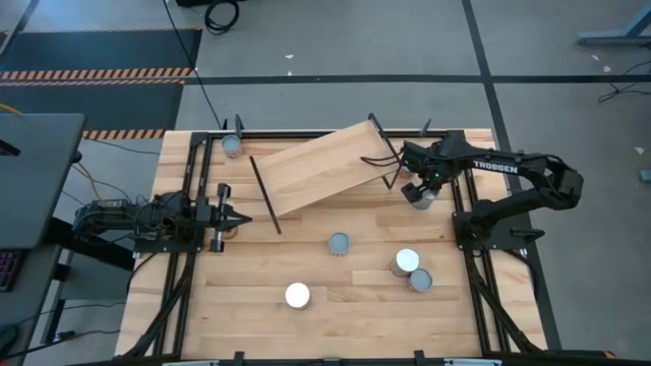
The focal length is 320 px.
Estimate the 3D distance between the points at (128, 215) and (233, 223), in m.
0.284
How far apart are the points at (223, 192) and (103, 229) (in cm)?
38.9
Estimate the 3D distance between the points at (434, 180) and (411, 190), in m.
0.078
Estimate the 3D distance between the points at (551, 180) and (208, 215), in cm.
79.2
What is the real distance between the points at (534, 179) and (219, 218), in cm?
75.1
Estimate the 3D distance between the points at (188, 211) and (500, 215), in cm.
82.5
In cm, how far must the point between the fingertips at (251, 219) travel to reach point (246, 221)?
1.5
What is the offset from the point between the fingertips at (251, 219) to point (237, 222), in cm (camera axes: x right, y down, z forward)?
-3.5, 0.7, -1.0
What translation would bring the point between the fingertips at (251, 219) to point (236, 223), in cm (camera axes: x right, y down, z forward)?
-3.7, 0.9, -1.1
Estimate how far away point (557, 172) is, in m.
0.703
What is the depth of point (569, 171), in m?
0.687
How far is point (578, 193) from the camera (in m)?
0.668
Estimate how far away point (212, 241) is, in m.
0.822
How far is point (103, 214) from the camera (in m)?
0.861
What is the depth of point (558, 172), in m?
0.700
